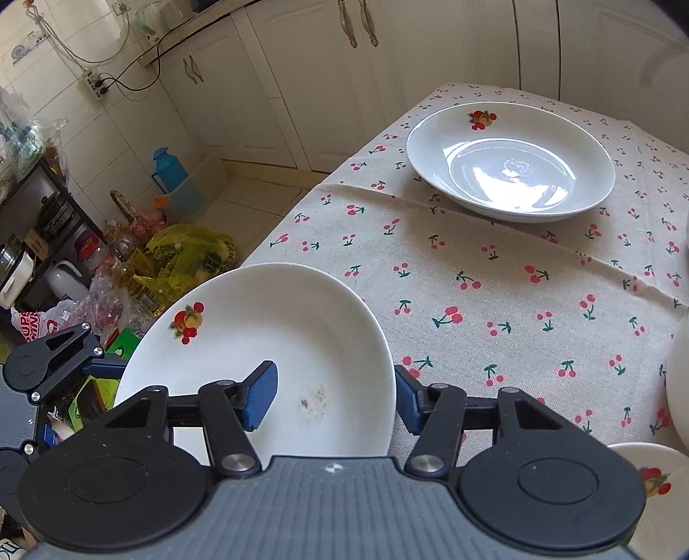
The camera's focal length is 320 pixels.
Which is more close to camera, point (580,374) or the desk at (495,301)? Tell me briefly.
Looks like point (580,374).
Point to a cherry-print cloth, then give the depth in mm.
(474,345), 163mm
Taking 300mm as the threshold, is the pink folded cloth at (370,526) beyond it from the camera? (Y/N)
There isn't a pink folded cloth in this view.
